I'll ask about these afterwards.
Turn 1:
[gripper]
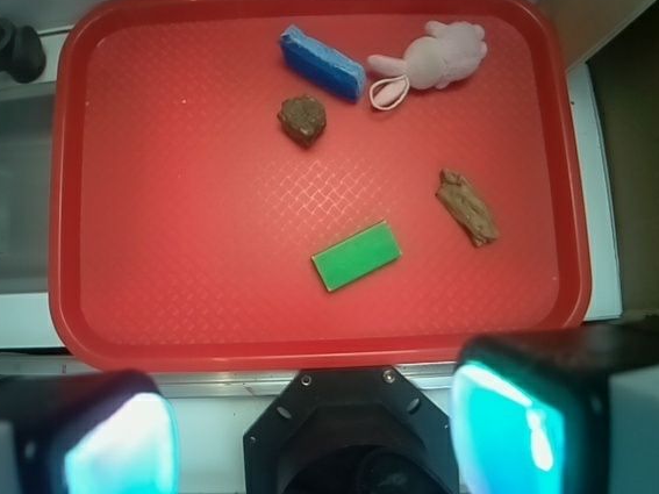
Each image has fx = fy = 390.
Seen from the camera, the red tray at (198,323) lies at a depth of 28cm.
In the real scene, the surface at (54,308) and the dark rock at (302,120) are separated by 23cm, point to point.
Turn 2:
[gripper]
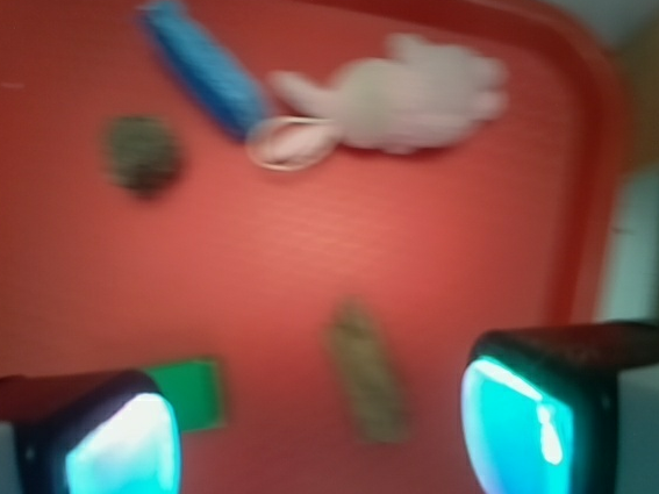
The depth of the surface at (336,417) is 17cm.
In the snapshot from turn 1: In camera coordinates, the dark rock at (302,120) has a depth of 28cm.
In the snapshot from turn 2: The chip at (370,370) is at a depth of 17cm.
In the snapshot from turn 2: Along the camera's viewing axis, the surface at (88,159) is 18cm out.
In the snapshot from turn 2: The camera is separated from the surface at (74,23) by 19cm.
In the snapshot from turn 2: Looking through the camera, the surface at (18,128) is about 18cm away.
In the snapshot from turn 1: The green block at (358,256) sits 29cm from the camera.
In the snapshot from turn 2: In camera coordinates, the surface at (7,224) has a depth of 18cm.
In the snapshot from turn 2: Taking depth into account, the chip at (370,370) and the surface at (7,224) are 19cm apart.
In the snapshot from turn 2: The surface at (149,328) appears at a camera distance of 17cm.
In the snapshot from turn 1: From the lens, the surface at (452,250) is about 30cm away.
